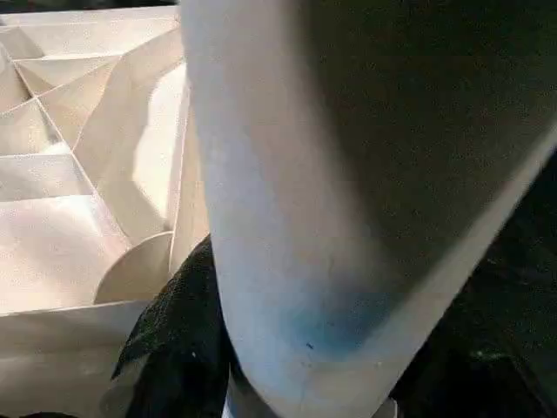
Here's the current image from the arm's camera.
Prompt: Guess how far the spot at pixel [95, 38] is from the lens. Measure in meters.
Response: approximately 0.494 m

